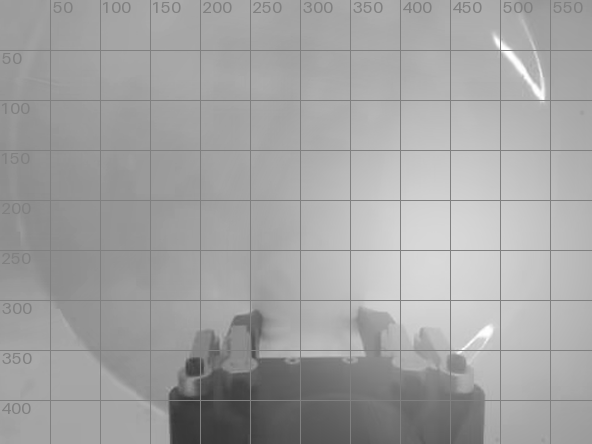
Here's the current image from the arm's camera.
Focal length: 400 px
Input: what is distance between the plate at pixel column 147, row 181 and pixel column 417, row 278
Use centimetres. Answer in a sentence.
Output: The distance separating the plate at pixel column 147, row 181 and pixel column 417, row 278 is roughly 17.9 cm.
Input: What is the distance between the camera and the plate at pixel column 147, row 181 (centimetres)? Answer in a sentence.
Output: From the lens, the plate at pixel column 147, row 181 is about 22.0 cm away.
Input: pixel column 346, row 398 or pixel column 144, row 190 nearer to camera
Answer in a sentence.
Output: Of pixel column 346, row 398 and pixel column 144, row 190, nearest the camera position is pixel column 346, row 398.
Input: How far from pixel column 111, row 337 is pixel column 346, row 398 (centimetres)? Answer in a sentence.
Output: The direct distance between pixel column 346, row 398 and pixel column 111, row 337 works out to 14.7 cm.
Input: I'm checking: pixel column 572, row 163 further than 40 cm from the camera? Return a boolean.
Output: false
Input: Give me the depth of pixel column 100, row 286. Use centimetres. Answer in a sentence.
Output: The camera is separated from pixel column 100, row 286 by 21.6 cm.
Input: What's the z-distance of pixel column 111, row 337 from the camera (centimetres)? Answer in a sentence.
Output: Pixel column 111, row 337 sits 21.9 cm from the camera.
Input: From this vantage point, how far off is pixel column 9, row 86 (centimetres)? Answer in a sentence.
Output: Pixel column 9, row 86 has a depth from the camera of 20.8 cm.
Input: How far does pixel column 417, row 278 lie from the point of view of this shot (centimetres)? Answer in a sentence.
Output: The camera sees pixel column 417, row 278 at a depth of 26.4 cm.
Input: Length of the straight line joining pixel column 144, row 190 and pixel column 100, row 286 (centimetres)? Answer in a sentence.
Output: Going straight from pixel column 144, row 190 to pixel column 100, row 286 covers 5.8 cm.
